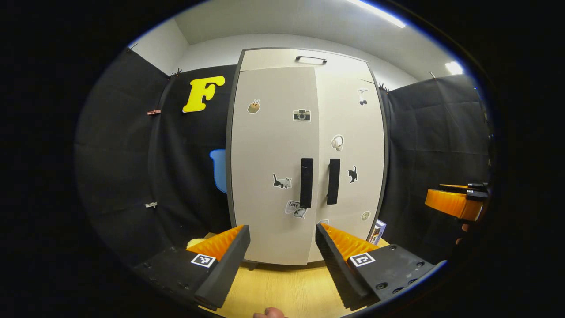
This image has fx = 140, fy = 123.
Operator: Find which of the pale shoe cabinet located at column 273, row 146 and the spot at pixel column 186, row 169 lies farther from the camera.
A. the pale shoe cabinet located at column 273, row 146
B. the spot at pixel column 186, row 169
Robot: B
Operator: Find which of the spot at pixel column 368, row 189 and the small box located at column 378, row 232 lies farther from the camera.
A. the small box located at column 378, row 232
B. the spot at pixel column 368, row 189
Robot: A
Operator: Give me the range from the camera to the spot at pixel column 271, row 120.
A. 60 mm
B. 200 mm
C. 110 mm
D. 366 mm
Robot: D
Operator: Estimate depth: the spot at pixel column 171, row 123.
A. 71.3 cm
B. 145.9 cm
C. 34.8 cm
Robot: A
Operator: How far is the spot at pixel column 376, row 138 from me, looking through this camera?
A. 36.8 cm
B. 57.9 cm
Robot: A
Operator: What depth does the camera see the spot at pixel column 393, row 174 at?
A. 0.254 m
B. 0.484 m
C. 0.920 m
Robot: C
